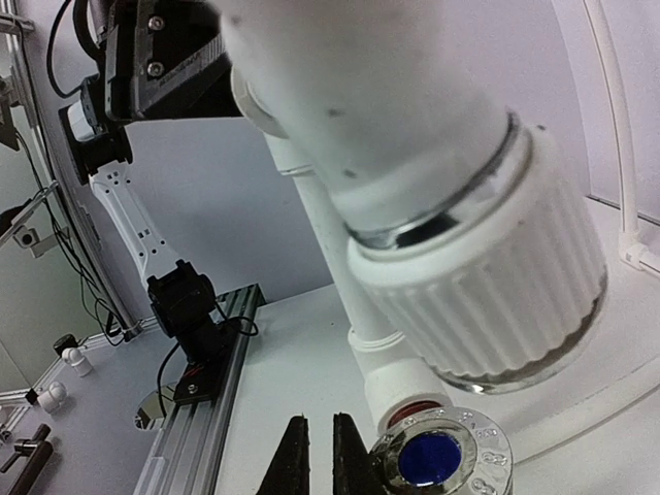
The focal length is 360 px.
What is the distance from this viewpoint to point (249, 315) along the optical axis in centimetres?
62.1

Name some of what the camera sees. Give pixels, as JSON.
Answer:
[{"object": "ribbed white fitting", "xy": [486, 299]}]

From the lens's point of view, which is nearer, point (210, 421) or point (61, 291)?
point (210, 421)

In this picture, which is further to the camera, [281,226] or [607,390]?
[281,226]

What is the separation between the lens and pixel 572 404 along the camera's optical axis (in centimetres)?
24.7

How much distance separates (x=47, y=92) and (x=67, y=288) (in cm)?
91.8

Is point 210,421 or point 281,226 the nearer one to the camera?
point 210,421

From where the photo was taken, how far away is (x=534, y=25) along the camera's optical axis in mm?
525

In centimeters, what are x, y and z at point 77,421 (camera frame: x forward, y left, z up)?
(44.5, 40.6, -28.7)

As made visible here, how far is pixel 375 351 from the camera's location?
16.5cm

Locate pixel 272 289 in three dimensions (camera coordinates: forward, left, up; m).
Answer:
(0.688, 0.097, -0.080)

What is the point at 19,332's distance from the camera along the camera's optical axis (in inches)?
47.08

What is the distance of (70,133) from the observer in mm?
403

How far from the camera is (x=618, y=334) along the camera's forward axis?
0.285 meters

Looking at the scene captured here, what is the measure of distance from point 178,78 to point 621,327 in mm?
453

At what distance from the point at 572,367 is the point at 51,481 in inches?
26.15

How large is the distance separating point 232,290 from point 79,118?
430 mm

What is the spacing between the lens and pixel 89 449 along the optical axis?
1.233 feet
